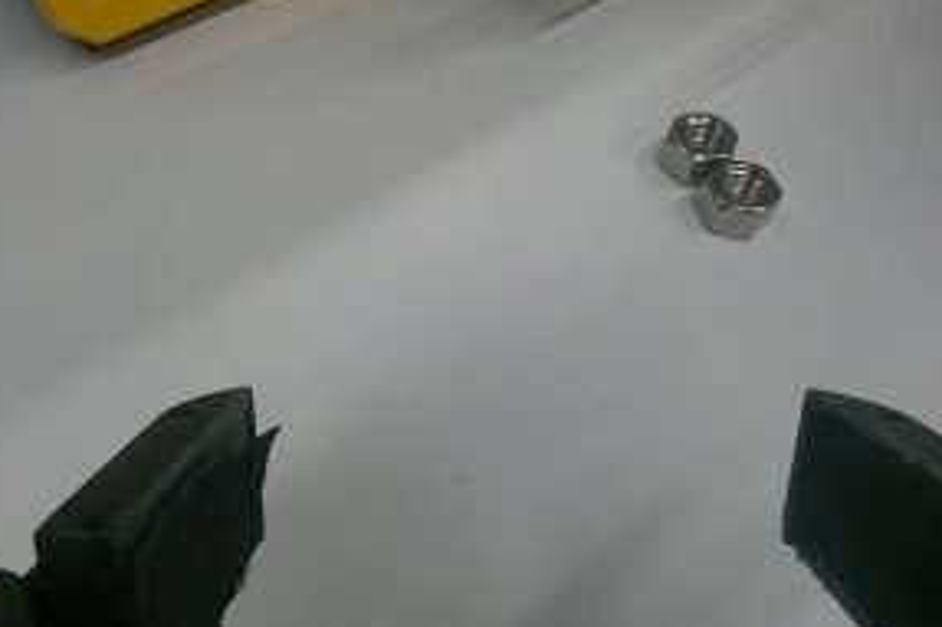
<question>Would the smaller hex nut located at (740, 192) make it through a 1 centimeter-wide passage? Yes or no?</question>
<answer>No</answer>
